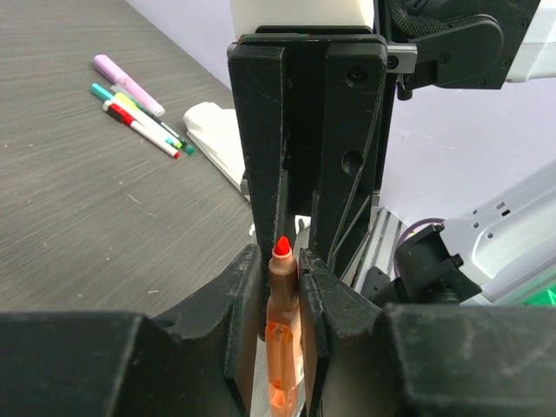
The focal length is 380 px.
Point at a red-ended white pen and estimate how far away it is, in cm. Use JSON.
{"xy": [112, 109], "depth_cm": 46.6}
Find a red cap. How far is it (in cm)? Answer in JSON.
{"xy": [281, 251], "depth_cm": 13.2}
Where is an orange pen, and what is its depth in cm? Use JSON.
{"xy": [283, 306], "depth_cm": 14.2}
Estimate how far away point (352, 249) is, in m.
0.20
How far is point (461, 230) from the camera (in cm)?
39.1
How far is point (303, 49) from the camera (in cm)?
14.6
